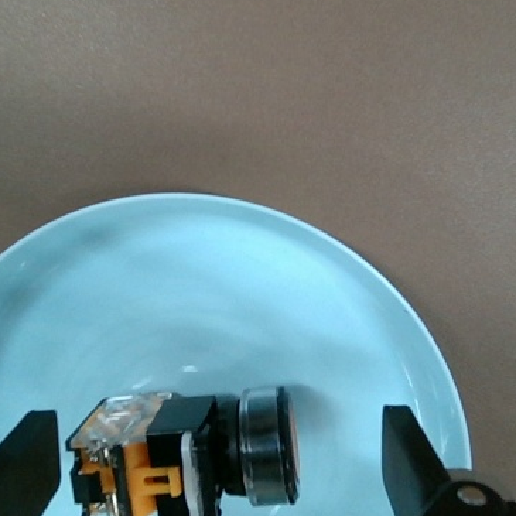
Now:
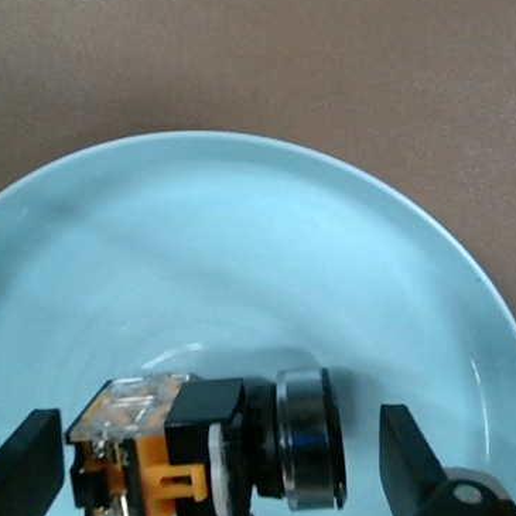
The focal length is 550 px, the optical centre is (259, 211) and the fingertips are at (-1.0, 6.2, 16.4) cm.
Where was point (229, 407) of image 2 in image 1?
[200, 419]
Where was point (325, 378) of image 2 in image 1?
[281, 394]
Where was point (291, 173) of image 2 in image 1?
[254, 224]
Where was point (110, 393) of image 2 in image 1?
[105, 409]
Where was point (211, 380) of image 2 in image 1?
[188, 398]
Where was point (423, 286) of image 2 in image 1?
[365, 317]
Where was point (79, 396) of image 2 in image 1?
[80, 410]
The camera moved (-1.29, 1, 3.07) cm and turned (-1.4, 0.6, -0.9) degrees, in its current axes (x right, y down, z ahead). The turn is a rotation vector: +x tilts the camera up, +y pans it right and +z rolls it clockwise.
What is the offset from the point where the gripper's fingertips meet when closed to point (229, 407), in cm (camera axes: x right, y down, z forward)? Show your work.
Same point in image 1: (200, 419)
Lens distortion: small
Corrected for the turn = (200, 419) rotated by (1.4, -0.6, 0.9) degrees = (192, 403)
Parallax in x = 192 − 229 = -37 px
Pixels from centre = 192 − 259 = -67 px
Depth = (focal length × move right − pixels from centre × move ahead) / parallax = (550 × (-1.29) − (-67) × 3.07) / (-37) = (-709.5 − (-205.69)) / (-37) = -503.81 / (-37) = 13.6 cm
Right of the camera = (x − centre x) × depth / focal length = (229 − 259) × 13.6 / 550 = -0.7 cm
Down from the camera = (y − centre y) × depth / focal length = (407 − 211) × 13.6 / 550 = 4.8 cm
From the fingertips = (right, down, depth) − fingertips = (-0.7, 4.8, 13.6) − (-1.0, 6.2, 16.4) = (0.3, -1.4, -2.8) cm
Between the fingers? maybe
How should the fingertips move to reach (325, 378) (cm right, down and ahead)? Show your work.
Same point in image 1: (281, 394)
Lens distortion: small
Corrected for the turn = (281, 394) rotated by (1.4, -0.6, 0.9) degrees = (272, 379)
Parallax in x = 272 − 325 = -53 px
Pixels from centre = 272 − 259 = 13 px
Depth = (focal length × move right − pixels from centre × move ahead) / parallax = (550 × (-1.29) − 13 × 3.07) / (-53) = (-709.5 − 39.91) / (-53) = -749.41 / (-53) = 14.1 cm
Right of the camera = (x − centre x) × depth / focal length = (325 − 259) × 14.1 / 550 = 1.7 cm
Down from the camera = (y − centre y) × depth / focal length = (378 − 211) × 14.1 / 550 = 4.3 cm
From the fingertips = (right, down, depth) − fingertips = (1.7, 4.3, 14.1) − (-1.0, 6.2, 16.4) = (2.7, -1.9, -2.3) cm
Between the fingers? no
